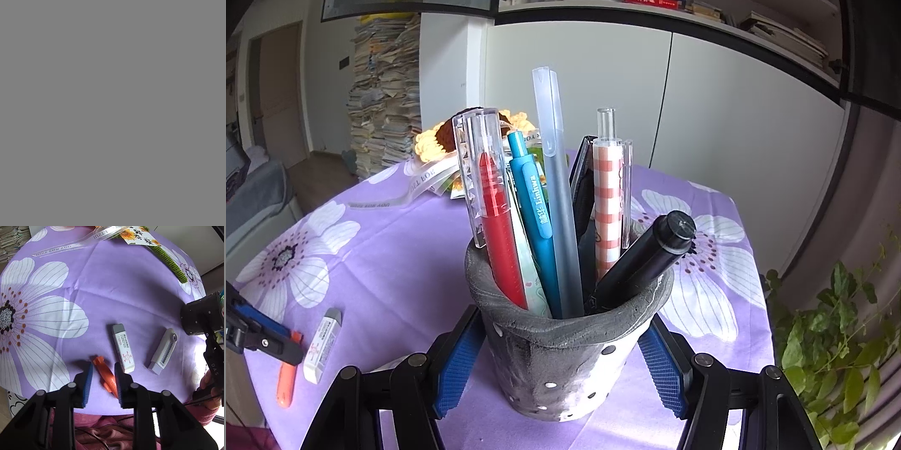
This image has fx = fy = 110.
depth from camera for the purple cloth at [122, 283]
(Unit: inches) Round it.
6 in from the camera.
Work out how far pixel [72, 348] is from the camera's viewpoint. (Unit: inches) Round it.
It's roughly 5 in from the lens.
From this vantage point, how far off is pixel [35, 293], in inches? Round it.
The camera is 4 in from pixel [35, 293].
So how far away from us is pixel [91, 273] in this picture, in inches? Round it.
Maybe 5 in.
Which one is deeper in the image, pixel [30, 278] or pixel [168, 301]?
I think pixel [168, 301].
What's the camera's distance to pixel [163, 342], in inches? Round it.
Around 6 in.
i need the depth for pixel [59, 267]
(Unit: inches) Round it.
The camera is 5 in from pixel [59, 267].
